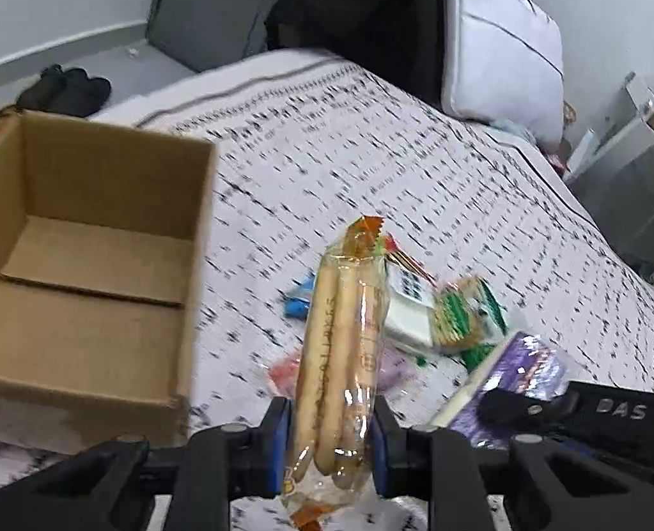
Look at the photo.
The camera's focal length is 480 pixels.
How much distance lies between point [180, 42] and point [473, 305], point to point? [centimetres] Tell me briefly.
Answer:
The 3D distance between point [180, 42] and point [473, 305] comes to 146.5 cm.
How much distance lies between point [644, 120] and point [100, 435], point to point? [centimetres] Tell me briefly.
Answer:
The 3D distance between point [644, 120] and point [100, 435] comes to 71.6 cm.
How much distance lies between point [331, 385] and point [146, 84], point to point? [centimetres] Tell me briefly.
Answer:
The 3D distance between point [331, 385] and point [146, 84] comes to 143.8 cm.
Checking: how far is point [473, 305] from my camera right now? [centimetres] Use a full sentence.
Answer:
From where the picture was taken, point [473, 305] is about 37.7 cm away.
Farther one, point [180, 42] or point [100, 435]? Tell me briefly.
Answer:
For point [180, 42] versus point [100, 435], the deeper object is point [180, 42].
Of point [644, 120] and point [146, 84], which is a longer way from the camera? Use a full sentence.
Answer:
In this photo, of point [644, 120] and point [146, 84], the more distant one is point [146, 84].
Which one is less deep in the scene, point [435, 23] or point [331, 385]? Use a full sentence.
Answer:
In this photo, of point [435, 23] and point [331, 385], the one closer to the camera is point [331, 385].
